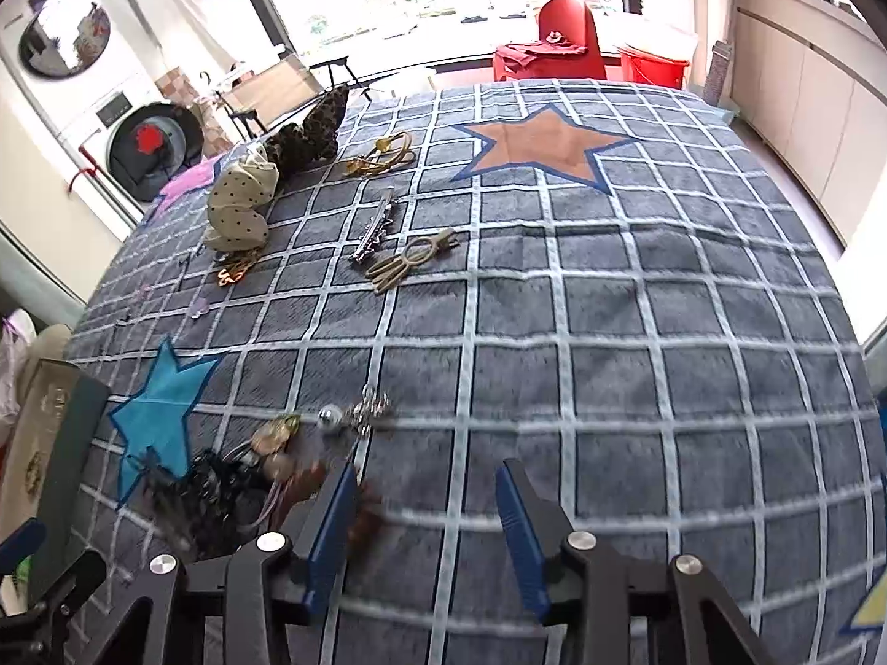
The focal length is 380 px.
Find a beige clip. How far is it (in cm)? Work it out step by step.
Pixel: (391, 270)
Opposite edges: (373, 282), (454, 231)
Apparent size = √((454 - 373)² + (282 - 231)²) = 96 px
Real size ≈ 5.4 cm
Distance from the camera = focal length × real size / apparent size = 380 × 5.4 / 96 = 21.4 cm
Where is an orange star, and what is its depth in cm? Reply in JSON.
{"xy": [548, 142], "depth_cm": 23.6}
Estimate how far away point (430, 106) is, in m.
0.32
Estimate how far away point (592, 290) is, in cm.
16.6
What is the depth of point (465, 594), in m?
0.12
